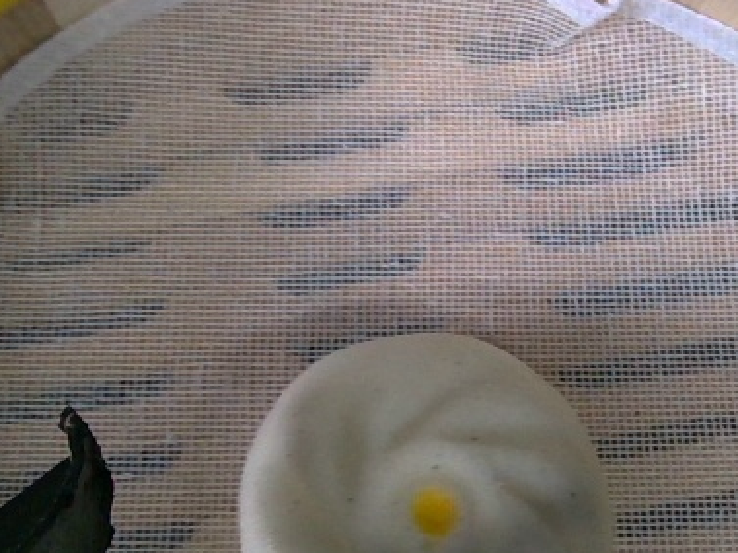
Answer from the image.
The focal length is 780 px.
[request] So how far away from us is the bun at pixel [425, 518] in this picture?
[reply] About 9.9 cm.
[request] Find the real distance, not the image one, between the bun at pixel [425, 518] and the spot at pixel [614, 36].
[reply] About 9.9 cm.
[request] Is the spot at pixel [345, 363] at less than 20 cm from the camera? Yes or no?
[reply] Yes.
